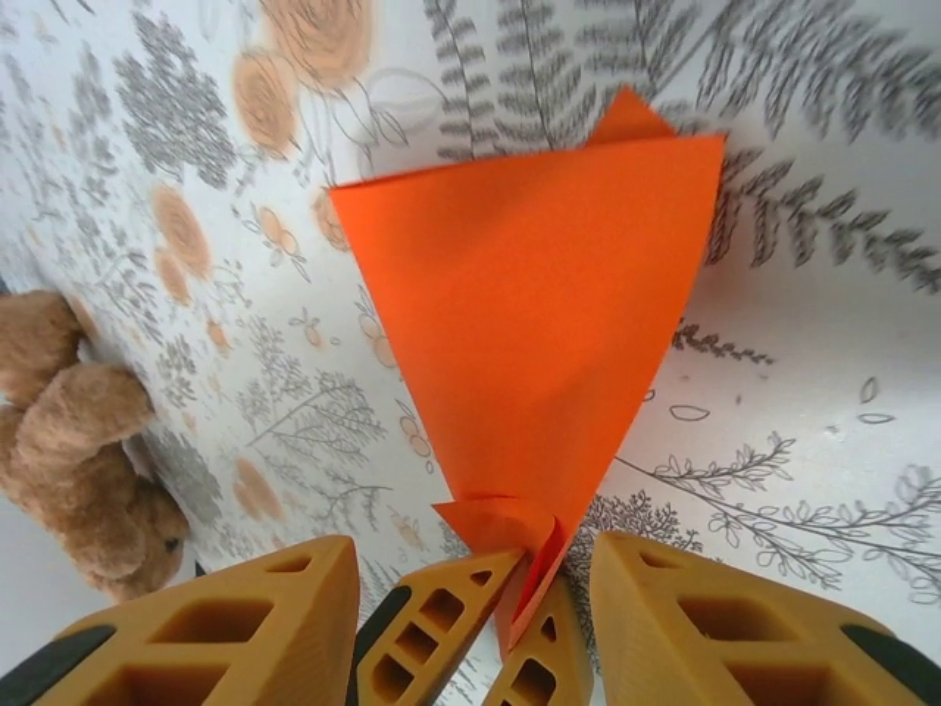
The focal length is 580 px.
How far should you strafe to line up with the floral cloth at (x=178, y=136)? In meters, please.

0.109 meters left

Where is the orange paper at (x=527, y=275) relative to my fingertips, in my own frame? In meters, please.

0.012 meters right, then 0.030 meters up, then 0.054 meters forward

